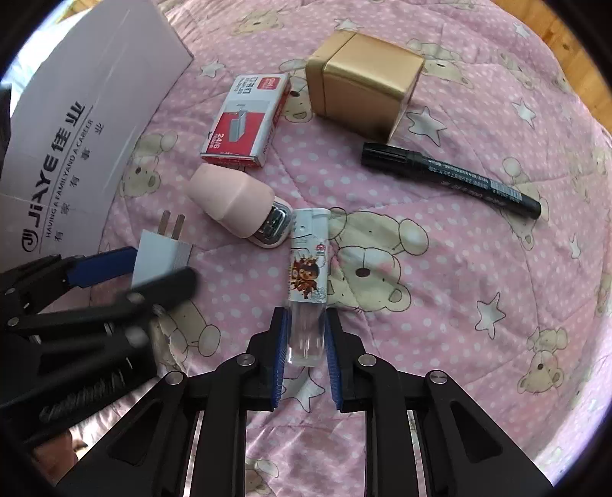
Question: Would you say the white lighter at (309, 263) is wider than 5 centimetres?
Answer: Nope

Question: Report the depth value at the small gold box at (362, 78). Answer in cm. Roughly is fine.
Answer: 8 centimetres

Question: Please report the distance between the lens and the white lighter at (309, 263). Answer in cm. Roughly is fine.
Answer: 12 centimetres

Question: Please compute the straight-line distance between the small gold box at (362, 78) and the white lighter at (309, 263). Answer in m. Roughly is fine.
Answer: 0.09 metres

